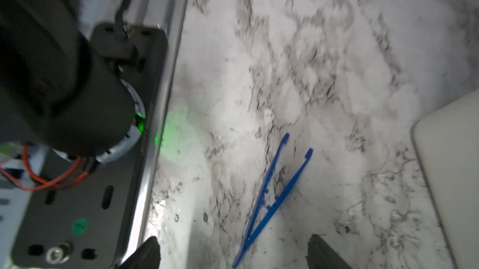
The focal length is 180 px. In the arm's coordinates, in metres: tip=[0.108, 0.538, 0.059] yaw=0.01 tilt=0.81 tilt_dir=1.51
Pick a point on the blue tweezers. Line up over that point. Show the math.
Blue tweezers: at (251, 234)
Going straight down, the gripper lands at: (225, 237)
Error right in the picture ≈ 0.019 m
Error up in the picture ≈ 0.001 m
Picture right, in the arm's axes = (cos(yaw), sin(yaw)) = (cos(0.01), sin(0.01)) = (1.000, 0.010)
Picture up, in the arm's axes = (-sin(yaw), cos(yaw)) = (-0.010, 1.000)
Move = error right * picture right + error up * picture up = 0.019 * (1.000, 0.010) + 0.001 * (-0.010, 1.000) = (0.019, 0.001) m
New position = tip + move = (0.108, 0.538) + (0.019, 0.001) = (0.127, 0.539) m
Distance to move = sqrt(0.019^2 + 0.001^2) = 0.019 m
Lined up before the move (within 0.02 m)? 0.019 < 0.02, so yes
